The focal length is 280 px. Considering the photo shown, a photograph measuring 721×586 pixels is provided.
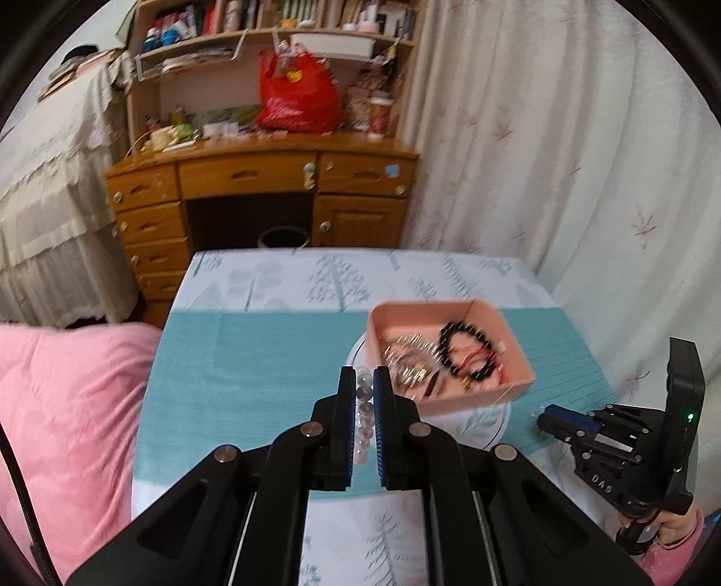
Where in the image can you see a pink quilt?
(67, 428)

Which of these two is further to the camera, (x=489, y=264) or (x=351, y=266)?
(x=489, y=264)

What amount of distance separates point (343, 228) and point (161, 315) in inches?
35.39

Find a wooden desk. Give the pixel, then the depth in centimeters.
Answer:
[256, 189], 83.2 centimeters

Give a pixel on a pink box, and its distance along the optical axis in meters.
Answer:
(490, 397), 0.265 meters

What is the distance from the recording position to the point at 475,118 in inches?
21.97

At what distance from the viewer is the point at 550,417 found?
18.8cm

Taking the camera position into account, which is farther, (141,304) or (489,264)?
(141,304)

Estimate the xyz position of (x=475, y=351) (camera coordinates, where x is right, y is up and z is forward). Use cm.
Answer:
(14.2, -5.5, 31.3)

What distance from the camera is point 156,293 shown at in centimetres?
101.9

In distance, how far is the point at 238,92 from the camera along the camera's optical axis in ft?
3.03

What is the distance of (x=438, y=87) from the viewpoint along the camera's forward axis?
26.71 inches

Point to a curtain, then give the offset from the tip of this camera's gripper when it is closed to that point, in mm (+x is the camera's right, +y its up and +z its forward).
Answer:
(563, 157), offset (413, 334, 254)

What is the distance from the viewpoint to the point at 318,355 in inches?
12.20

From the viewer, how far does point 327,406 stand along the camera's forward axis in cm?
9.3

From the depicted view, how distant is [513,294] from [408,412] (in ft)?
1.46

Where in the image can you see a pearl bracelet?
[362,421]

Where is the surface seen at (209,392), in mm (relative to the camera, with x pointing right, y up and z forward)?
(-157, -91, 254)

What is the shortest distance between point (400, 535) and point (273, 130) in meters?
1.17

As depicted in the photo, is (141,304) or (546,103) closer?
(546,103)

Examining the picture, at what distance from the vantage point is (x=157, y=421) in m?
0.22

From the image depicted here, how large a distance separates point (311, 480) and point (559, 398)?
380 millimetres
